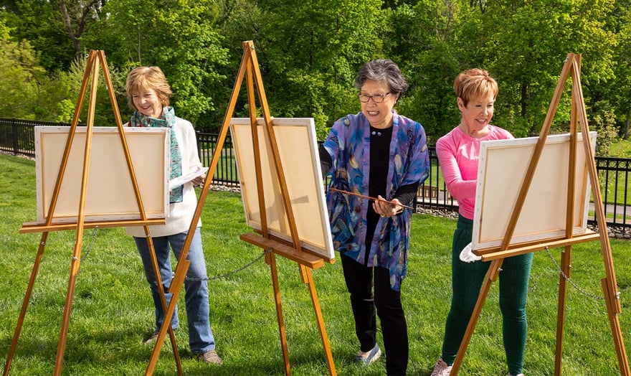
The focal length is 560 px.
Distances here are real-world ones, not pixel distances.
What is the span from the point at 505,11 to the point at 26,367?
59.5 feet

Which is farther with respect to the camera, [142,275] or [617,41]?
[617,41]

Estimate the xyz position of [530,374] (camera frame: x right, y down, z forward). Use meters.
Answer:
(1.35, 1.16, 3.48)

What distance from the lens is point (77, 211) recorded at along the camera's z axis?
3229 mm

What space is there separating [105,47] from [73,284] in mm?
30495

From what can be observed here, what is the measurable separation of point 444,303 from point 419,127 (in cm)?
215

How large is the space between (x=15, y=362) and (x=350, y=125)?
8.89 ft

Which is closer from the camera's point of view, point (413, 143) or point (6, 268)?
point (413, 143)

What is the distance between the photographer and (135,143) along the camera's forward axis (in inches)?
127

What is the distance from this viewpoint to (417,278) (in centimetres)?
542

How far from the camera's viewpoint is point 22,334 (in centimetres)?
409

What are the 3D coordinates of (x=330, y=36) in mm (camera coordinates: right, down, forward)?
(626, -6458, 23719)

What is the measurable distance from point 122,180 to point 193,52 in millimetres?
18763

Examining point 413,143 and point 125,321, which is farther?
point 125,321

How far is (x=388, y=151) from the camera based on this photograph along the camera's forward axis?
3098mm

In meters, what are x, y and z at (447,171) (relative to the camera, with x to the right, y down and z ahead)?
(0.71, -0.09, 3.01)

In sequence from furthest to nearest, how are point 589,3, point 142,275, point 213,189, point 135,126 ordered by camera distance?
point 589,3, point 213,189, point 142,275, point 135,126

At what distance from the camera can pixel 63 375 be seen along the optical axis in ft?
11.7

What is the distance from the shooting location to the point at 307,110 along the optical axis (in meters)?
25.5

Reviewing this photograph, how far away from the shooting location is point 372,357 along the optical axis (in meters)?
3.71

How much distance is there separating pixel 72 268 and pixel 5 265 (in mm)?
3518

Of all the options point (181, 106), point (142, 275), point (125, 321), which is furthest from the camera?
point (181, 106)

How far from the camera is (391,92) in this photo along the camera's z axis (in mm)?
2963
